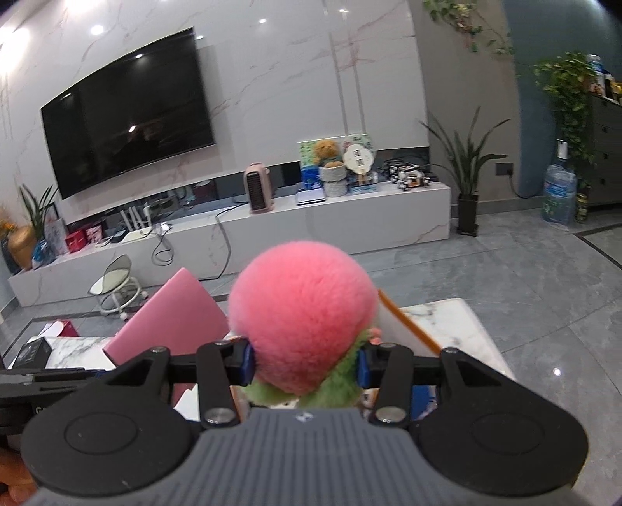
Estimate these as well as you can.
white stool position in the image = (117, 288)
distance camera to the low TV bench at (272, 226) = 146 centimeters.
